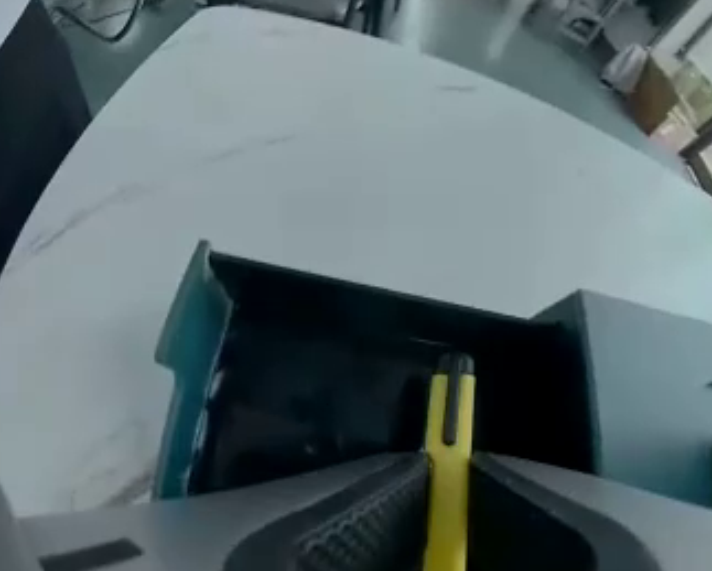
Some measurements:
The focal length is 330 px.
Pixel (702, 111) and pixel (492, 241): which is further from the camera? pixel (702, 111)
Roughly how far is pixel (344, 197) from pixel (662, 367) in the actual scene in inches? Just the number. 7.1
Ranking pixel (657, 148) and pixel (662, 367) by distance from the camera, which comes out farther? pixel (657, 148)
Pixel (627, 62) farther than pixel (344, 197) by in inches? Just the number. 67.6
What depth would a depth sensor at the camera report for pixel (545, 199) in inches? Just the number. 8.7
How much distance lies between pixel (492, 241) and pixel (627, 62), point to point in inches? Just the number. 131.6
